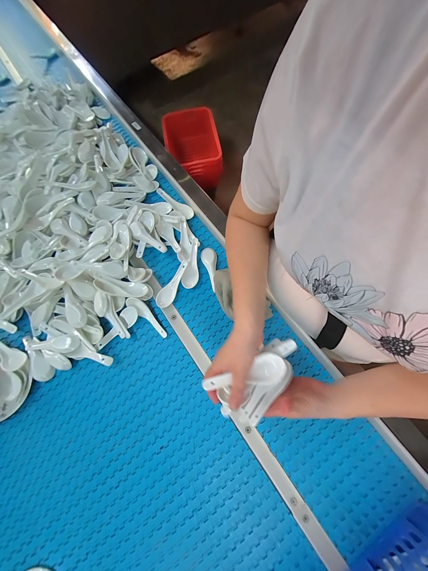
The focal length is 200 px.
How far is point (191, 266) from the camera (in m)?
0.480
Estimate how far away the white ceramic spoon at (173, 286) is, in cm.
48.5
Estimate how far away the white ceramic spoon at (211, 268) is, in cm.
50.2
